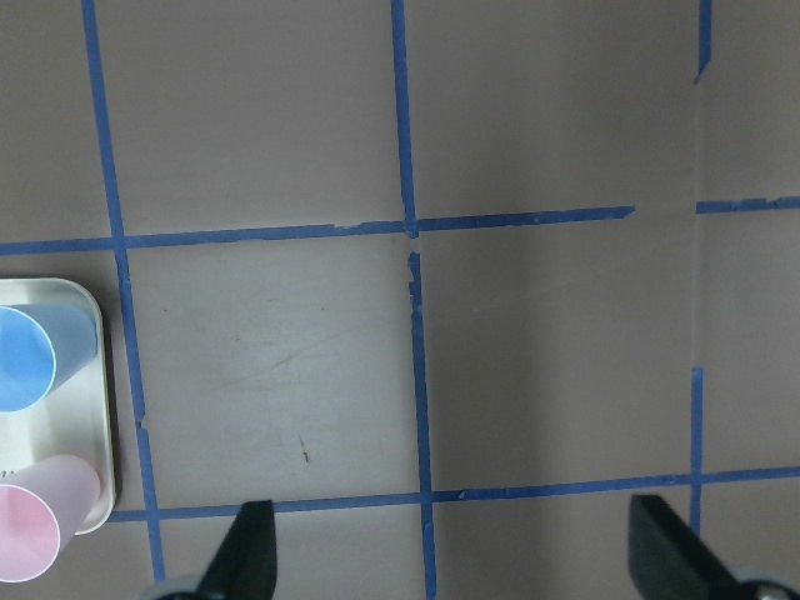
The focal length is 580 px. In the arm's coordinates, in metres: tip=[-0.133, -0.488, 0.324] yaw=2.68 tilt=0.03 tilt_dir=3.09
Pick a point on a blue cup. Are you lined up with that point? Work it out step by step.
Blue cup: at (36, 355)
Going straight down, the gripper lands at: (410, 330)
Error right in the picture ~ -0.306 m
Error up in the picture ~ -0.009 m
Picture right, in the arm's axes = (cos(yaw), sin(yaw)) = (cos(2.68), sin(2.68)) = (-0.895, 0.445)
Picture up, in the arm's axes = (-sin(yaw), cos(yaw)) = (-0.445, -0.895)
Move = error right * picture right + error up * picture up = -0.306 * (-0.895, 0.445) + (-0.009) * (-0.445, -0.895) = (0.278, -0.128) m
Target = tip + move = (-0.133, -0.488) + (0.278, -0.128) = (0.145, -0.616) m
Distance to move = sqrt(0.278**2 + (-0.128)**2) = 0.306 m
Lined up (within 0.02 m)? 0.306 >= 0.02, so no
